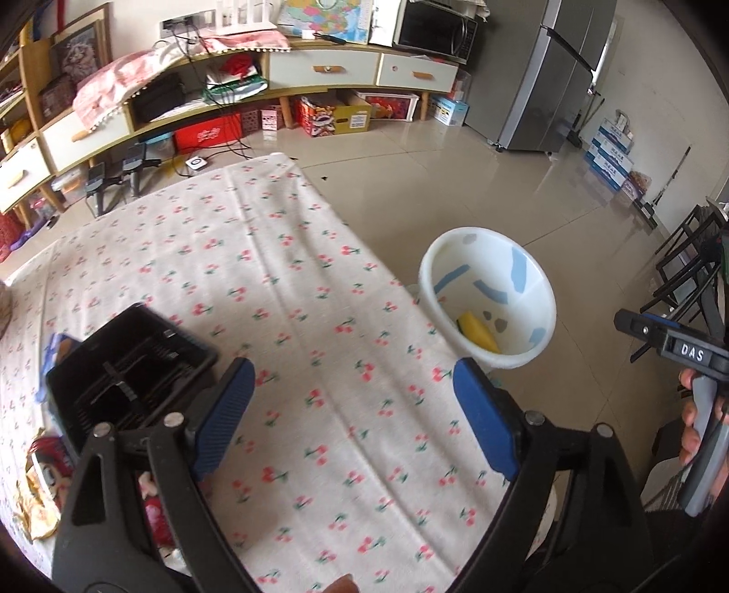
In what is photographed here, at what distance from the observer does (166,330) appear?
0.543ft

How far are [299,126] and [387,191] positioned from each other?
576mm

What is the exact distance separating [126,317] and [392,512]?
0.250 m

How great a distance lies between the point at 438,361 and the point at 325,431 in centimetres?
11.3

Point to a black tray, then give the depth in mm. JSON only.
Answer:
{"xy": [127, 370], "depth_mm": 132}

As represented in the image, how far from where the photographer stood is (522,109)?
3.353 ft

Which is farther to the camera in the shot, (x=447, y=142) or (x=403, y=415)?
(x=447, y=142)

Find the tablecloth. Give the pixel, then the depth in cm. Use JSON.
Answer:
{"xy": [255, 273], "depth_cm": 25.2}

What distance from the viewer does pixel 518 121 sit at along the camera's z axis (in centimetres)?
108.4

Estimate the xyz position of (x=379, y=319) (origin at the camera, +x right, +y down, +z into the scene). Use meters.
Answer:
(0.024, 0.029, 0.247)

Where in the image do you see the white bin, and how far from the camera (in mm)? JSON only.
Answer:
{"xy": [490, 299], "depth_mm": 421}

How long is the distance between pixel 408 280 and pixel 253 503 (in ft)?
1.967

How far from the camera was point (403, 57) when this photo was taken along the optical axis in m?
0.927

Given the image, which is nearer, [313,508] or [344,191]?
[313,508]

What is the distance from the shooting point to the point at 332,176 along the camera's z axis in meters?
0.889

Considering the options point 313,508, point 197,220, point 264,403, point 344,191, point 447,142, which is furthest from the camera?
point 447,142

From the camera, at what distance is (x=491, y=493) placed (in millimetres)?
162

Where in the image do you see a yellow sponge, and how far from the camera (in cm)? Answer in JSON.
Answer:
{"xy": [476, 331], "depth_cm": 40.1}

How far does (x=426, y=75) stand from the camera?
104.5 cm

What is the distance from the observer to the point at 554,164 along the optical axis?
1443mm

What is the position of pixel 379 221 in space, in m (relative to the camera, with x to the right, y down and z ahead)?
(0.076, -0.189, 0.790)
